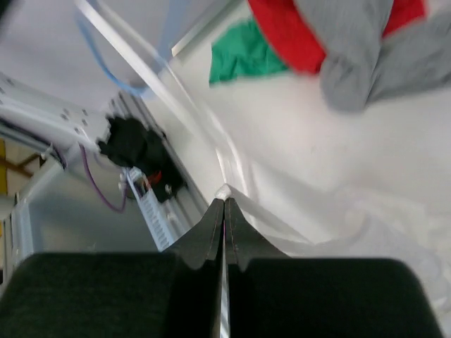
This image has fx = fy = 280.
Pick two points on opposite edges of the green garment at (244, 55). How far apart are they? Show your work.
Real size ≈ 11.7 cm
Edge pixels: (238, 23), (248, 76)
Size in the image = √((248 − 238)² + (76 − 23)²) = 54 px
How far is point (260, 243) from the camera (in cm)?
8.5
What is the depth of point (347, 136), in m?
0.43
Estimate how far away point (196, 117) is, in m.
0.61
